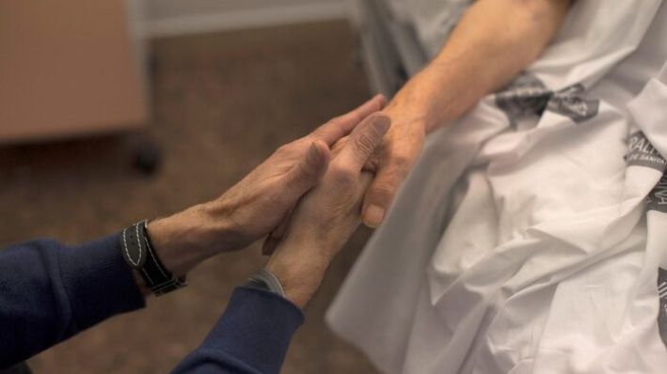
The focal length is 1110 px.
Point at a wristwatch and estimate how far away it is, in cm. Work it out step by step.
Position in the image: (148, 260)
Edge pixels: (124, 228), (170, 291)
Apparent size = sqrt((170 - 124)^2 + (291 - 228)^2) = 78 px
True size: about 6.5 cm
Distance from the camera = focal length * true size / apparent size = 1110 * 6.5 / 78 = 92.5 cm
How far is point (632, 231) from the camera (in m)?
0.859
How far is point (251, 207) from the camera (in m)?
0.904
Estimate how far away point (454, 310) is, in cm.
90.5
